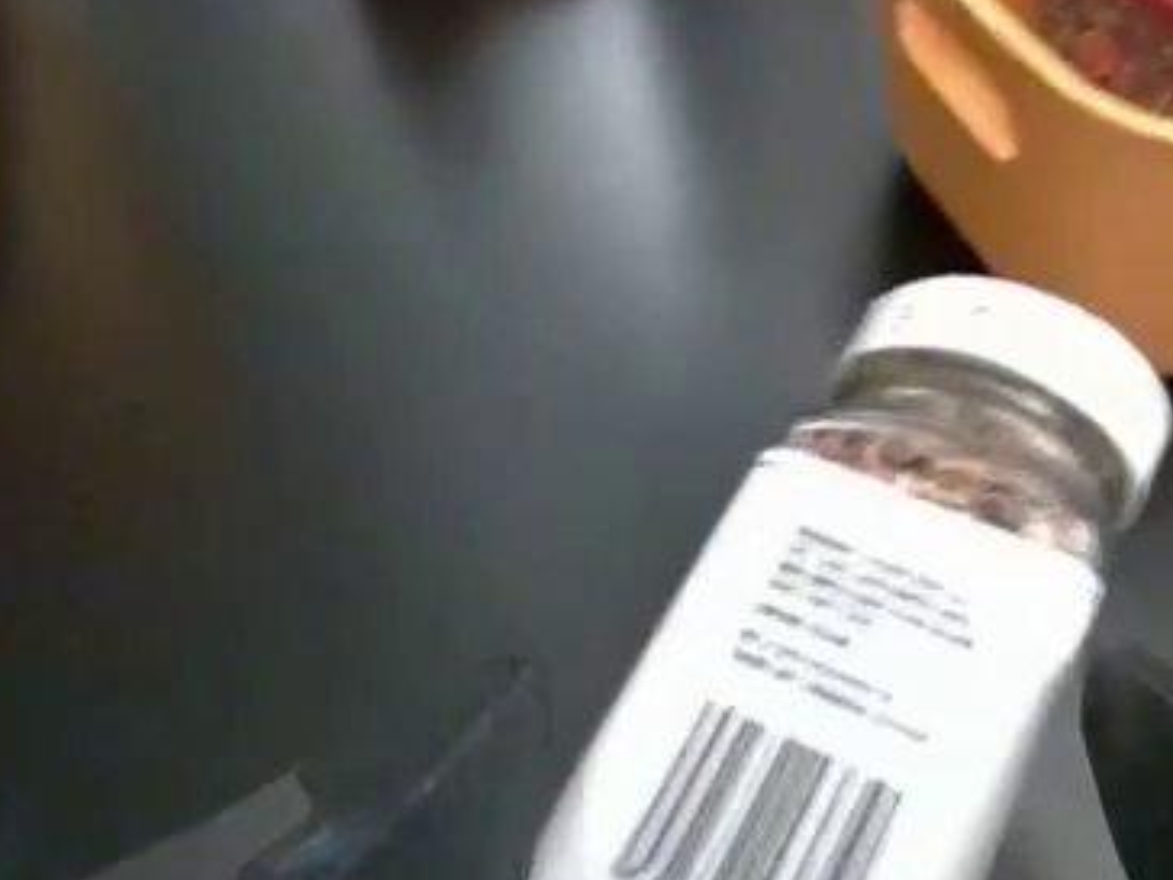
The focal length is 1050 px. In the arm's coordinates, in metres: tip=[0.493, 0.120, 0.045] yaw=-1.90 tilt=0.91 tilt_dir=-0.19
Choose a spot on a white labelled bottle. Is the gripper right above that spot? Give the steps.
White labelled bottle: pixel (833, 707)
Where the gripper would land: (842, 691)
Offset right in the picture ≈ 0.000 m
Offset up in the picture ≈ -0.002 m
Picture right, in the arm's axes = (cos(yaw), sin(yaw)) = (cos(-1.90), sin(-1.90)) = (-0.323, -0.946)
Picture up, in the arm's axes = (-sin(yaw), cos(yaw)) = (0.946, -0.323)
Move = offset right × picture right + offset up × picture up = 0.000 × (-0.323, -0.946) + (-0.002) × (0.946, -0.323) = (-0.002, 0.001) m
New position = tip + move = (0.493, 0.120) + (-0.002, 0.001) = (0.491, 0.121) m
Distance to move = √((-0.002)² + 0.001²) = 0.002 m
Lined up (within 0.02 m)? 0.002 < 0.02, so yes
